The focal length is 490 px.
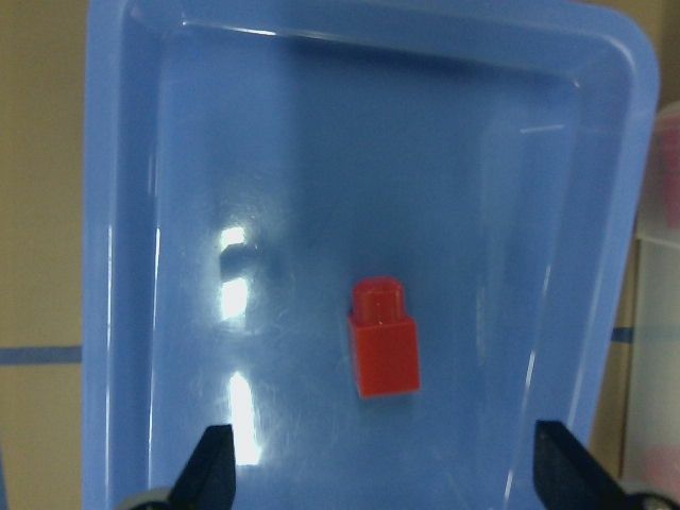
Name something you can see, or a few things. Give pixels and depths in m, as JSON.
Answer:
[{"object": "small bright red plastic block", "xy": [385, 352], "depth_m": 0.256}, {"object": "shallow rectangular blue plastic tray", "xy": [266, 158], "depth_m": 0.269}]

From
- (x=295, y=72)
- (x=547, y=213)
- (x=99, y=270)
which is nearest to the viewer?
(x=99, y=270)

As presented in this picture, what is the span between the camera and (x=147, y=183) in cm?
26.0

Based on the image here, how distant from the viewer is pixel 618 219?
25.9 cm

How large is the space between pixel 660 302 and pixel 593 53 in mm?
162

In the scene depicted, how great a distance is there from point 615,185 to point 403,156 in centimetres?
11.2

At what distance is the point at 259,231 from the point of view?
0.905 ft

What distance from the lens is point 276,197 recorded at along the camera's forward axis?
0.274 metres

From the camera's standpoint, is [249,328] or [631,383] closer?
[249,328]

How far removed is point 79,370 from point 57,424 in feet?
0.116

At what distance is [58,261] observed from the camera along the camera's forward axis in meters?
0.266

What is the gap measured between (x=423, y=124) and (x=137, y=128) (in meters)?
0.151

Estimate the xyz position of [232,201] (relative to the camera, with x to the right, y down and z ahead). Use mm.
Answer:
(-61, -31, 271)

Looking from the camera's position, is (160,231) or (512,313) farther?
(512,313)

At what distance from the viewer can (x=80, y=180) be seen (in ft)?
0.853

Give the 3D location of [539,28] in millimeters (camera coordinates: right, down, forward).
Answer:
(98, -115, 247)

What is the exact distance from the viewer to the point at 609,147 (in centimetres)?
26.1

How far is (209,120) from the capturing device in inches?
10.33
